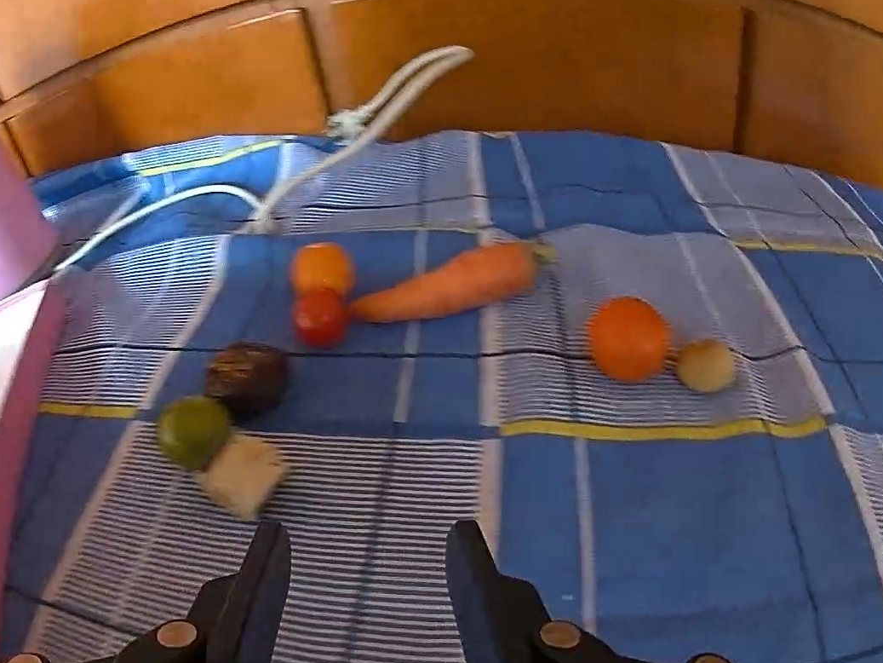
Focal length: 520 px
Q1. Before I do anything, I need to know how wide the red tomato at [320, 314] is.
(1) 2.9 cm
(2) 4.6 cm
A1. (1) 2.9 cm

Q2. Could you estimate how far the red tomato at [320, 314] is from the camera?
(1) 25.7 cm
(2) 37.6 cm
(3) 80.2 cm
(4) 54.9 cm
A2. (1) 25.7 cm

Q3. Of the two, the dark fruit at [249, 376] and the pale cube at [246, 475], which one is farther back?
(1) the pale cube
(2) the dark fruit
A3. (2) the dark fruit

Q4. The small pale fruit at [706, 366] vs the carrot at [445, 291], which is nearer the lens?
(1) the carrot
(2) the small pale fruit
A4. (2) the small pale fruit

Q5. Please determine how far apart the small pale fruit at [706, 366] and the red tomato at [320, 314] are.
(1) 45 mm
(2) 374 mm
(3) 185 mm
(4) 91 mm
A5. (3) 185 mm

